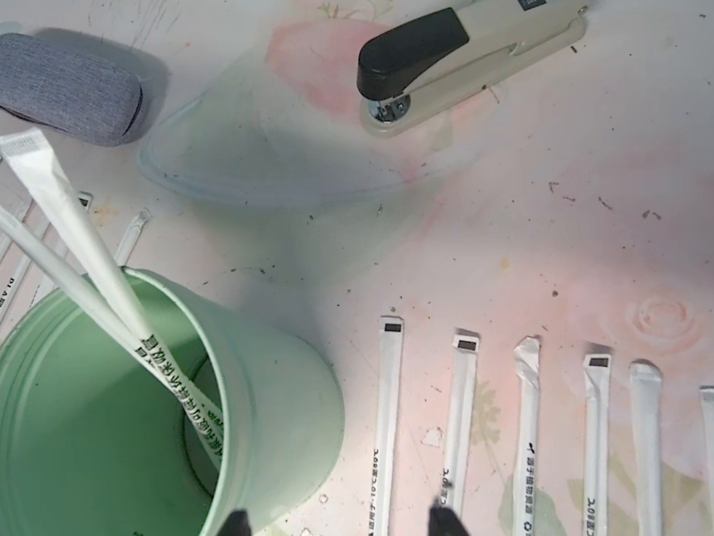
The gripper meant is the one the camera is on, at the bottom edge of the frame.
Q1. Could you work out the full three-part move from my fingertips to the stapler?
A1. Should be 70 millimetres to the right, 55 millimetres up and 249 millimetres forward.

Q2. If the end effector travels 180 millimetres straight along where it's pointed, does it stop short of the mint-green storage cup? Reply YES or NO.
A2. NO

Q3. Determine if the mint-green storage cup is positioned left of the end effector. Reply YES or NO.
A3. YES

